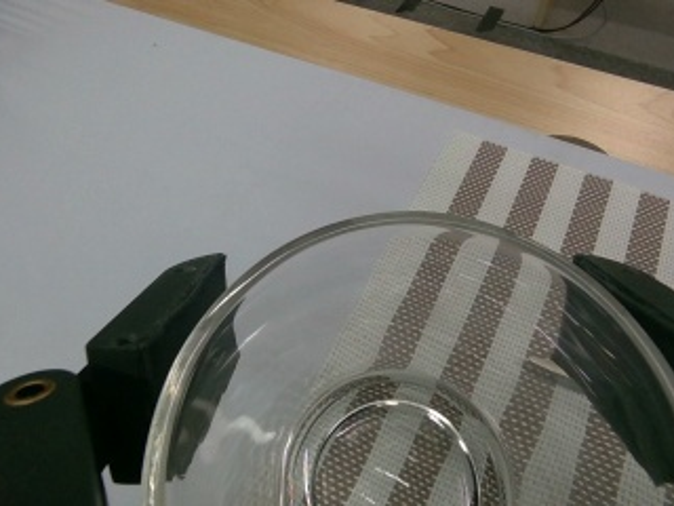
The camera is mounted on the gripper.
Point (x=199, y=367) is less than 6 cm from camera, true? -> nope
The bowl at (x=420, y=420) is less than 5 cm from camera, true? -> nope
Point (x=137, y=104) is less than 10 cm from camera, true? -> nope
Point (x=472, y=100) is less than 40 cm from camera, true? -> yep
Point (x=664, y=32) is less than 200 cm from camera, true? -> yep
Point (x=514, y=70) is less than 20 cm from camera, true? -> nope
